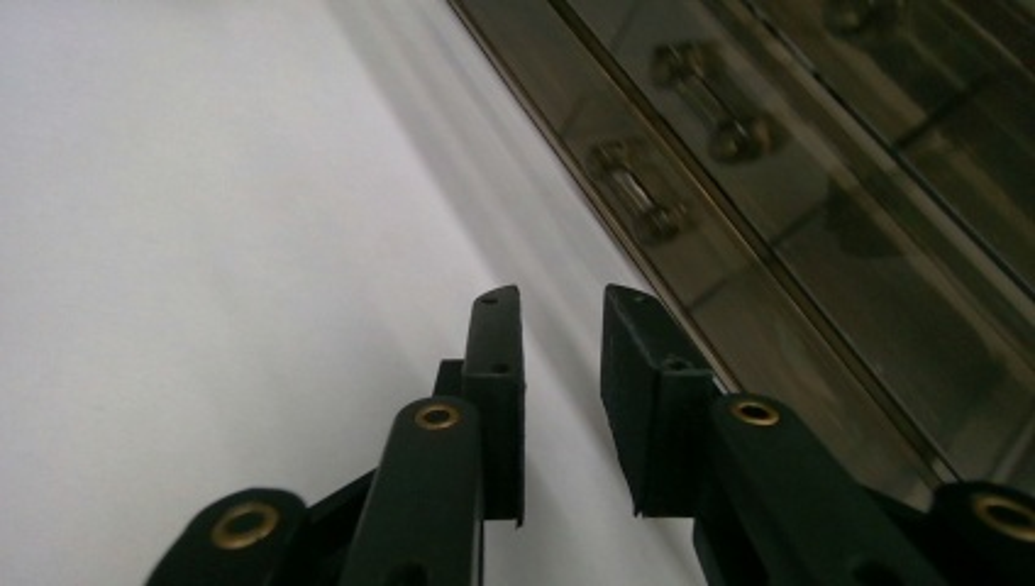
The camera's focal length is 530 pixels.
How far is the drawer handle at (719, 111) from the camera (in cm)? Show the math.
Physical size ≈ 3.3 cm
Edges: (667, 47), (755, 155)
Size in the image = √((755 - 667)² + (155 - 47)²) = 139 px
Distance from the camera = focal length · physical size / size in the image = 530 · 3.3 / 139 = 12.6 cm
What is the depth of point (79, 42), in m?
0.135
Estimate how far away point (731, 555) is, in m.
0.067
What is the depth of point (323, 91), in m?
0.157
